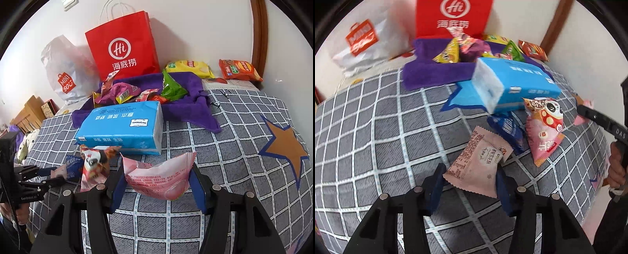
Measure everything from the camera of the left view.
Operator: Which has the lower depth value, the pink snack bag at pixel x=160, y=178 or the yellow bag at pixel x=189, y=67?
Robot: pink snack bag
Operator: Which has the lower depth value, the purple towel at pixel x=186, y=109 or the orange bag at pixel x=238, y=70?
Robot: purple towel
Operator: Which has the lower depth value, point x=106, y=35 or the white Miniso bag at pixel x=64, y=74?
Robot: point x=106, y=35
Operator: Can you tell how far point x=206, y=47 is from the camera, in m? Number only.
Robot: 0.380
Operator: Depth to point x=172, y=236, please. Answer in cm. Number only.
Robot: 10.8
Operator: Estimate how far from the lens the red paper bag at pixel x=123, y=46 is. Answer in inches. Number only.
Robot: 12.5
